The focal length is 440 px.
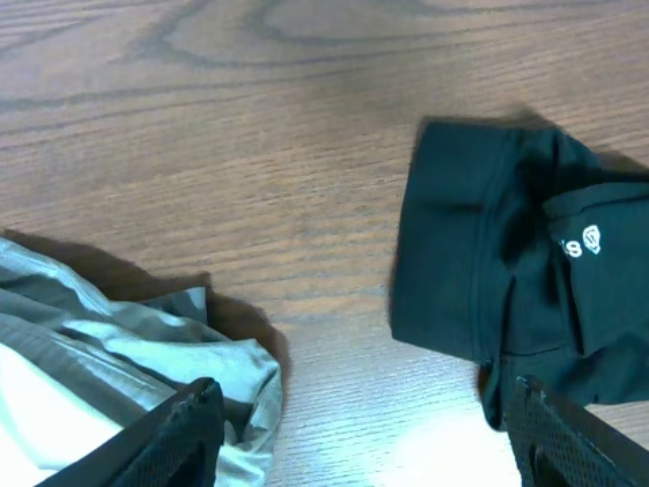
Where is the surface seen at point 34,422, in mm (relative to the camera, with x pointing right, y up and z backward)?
(-163, -101, -262)

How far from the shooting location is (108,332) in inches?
11.97

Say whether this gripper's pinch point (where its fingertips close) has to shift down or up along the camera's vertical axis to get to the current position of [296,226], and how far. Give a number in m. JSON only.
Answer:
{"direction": "up", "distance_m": 0.047}

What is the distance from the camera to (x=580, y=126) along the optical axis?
331mm

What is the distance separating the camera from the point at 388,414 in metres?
0.334

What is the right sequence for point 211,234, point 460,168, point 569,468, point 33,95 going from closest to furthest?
point 569,468, point 460,168, point 211,234, point 33,95

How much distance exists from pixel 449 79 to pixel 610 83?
12.9 centimetres

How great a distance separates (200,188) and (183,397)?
11.83 inches

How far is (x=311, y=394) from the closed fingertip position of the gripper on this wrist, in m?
0.261

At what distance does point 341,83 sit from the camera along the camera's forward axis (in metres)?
0.357

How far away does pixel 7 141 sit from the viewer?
388 millimetres

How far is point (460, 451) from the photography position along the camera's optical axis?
0.325 metres

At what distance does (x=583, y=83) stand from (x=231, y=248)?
0.312m

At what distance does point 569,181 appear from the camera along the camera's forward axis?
28.6cm

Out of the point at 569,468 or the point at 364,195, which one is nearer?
the point at 569,468

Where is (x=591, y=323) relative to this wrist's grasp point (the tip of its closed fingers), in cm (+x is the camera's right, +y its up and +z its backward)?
(15.8, -1.6, -16.2)

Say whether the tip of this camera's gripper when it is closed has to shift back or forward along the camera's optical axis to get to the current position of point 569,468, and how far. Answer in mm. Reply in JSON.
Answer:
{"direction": "back", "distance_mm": 29}

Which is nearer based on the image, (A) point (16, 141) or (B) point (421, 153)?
(B) point (421, 153)

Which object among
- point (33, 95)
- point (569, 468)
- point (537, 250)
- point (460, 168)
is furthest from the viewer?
point (33, 95)

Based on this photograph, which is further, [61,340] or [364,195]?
[364,195]

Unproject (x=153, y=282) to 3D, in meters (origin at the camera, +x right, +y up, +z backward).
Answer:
(-0.135, -0.031, -0.364)

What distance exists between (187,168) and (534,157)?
10.62 inches

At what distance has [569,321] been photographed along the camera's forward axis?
27.1 cm

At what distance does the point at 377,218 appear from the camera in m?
0.345

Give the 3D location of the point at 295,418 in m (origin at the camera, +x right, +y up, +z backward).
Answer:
(-0.022, -0.135, -0.342)

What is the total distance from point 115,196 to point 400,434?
0.296 meters

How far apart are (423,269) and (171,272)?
0.200 m
